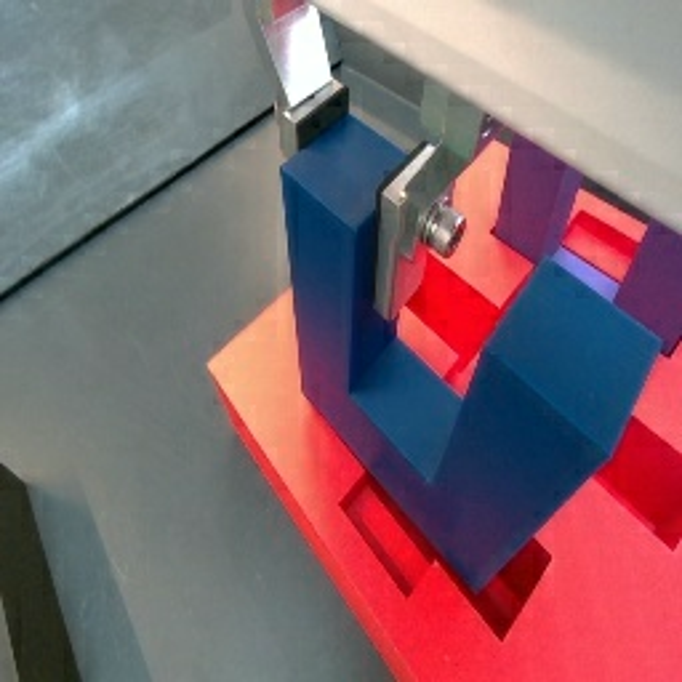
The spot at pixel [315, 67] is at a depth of 13.1 cm.
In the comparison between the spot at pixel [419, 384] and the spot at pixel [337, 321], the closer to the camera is the spot at pixel [337, 321].
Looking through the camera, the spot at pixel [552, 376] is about 9.7 cm away.
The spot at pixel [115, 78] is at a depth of 38.5 cm.
